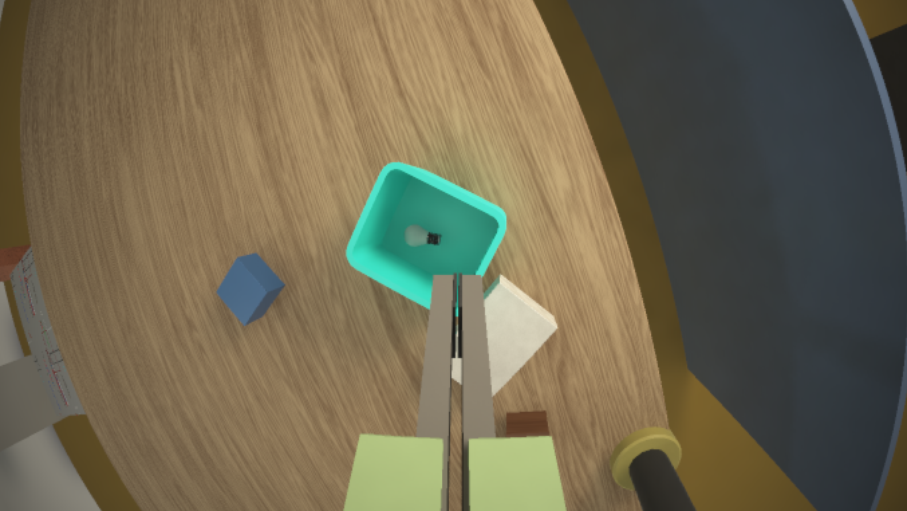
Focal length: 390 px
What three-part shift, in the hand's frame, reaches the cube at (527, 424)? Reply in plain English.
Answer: It needs 7.1cm right, 26.3cm down and 14.0cm forward.
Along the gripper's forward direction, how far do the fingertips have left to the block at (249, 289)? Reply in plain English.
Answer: 20.9cm forward.
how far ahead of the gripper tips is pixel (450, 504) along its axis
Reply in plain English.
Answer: 12.3cm forward.
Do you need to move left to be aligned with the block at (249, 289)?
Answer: Yes.
